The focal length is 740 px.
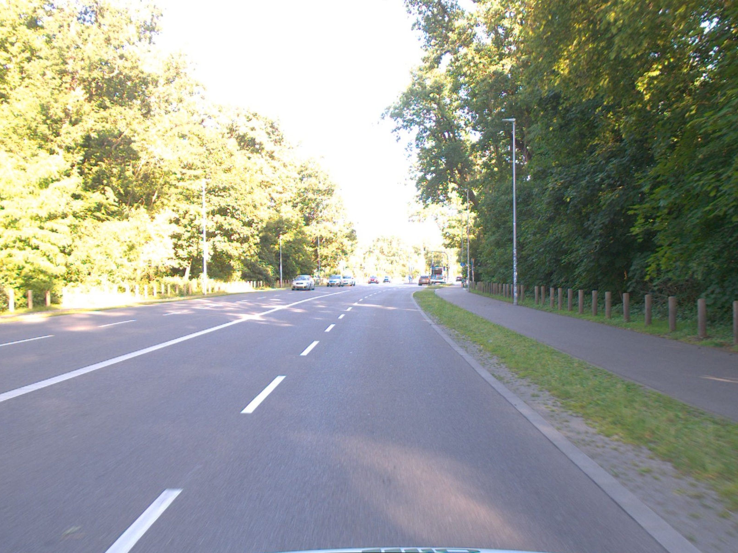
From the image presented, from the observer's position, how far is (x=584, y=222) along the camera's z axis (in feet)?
89.7

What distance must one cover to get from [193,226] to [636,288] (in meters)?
44.8

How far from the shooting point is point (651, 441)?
22.7 ft

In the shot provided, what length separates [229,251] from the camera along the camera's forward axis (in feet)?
199

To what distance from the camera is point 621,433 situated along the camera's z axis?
7.30m

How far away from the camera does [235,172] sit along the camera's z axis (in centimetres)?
6316

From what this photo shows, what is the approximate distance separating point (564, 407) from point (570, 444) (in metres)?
1.93

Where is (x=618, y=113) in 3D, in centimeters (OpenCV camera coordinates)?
(841, -525, 2494)

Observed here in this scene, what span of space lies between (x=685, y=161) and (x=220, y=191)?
46.5m

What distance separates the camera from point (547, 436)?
23.9 feet

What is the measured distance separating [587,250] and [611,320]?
8.91ft

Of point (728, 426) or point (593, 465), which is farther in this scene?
point (728, 426)

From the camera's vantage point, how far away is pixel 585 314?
26.3m

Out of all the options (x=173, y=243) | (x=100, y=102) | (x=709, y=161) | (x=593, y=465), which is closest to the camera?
(x=593, y=465)

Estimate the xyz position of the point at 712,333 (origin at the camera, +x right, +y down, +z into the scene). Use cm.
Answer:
(780, 125, 1679)

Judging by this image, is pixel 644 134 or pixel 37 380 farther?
pixel 644 134

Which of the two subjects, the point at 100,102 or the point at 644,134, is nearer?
the point at 644,134

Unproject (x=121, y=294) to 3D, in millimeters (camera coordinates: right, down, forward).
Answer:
(-14938, 1017, 45179)

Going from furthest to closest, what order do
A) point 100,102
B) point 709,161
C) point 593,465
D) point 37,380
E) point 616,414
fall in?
point 100,102 → point 709,161 → point 37,380 → point 616,414 → point 593,465

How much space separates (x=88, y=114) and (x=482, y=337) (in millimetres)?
31204

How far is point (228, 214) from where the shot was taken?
199ft

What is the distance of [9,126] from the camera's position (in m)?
41.2

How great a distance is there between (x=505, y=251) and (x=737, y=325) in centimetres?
2838
